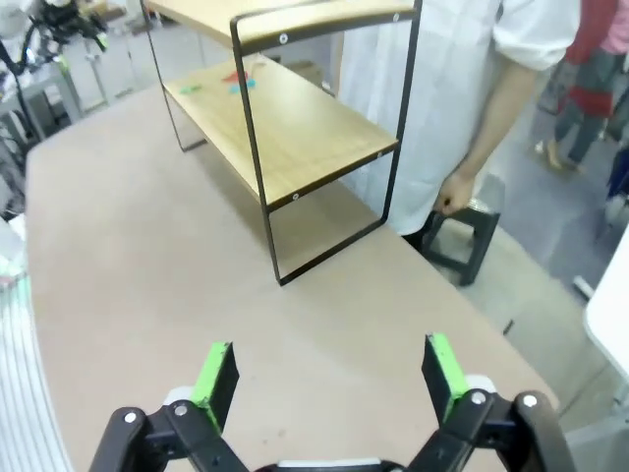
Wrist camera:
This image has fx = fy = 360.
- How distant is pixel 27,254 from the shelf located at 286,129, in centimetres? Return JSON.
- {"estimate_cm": 57.3}
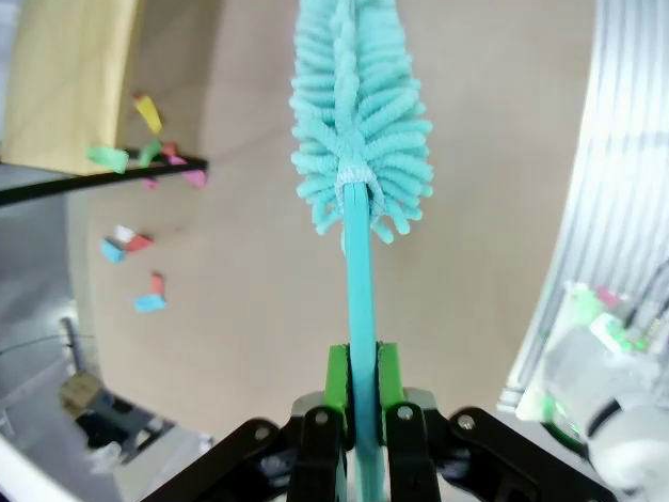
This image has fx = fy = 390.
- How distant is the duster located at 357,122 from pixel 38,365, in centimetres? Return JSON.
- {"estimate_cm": 287.5}
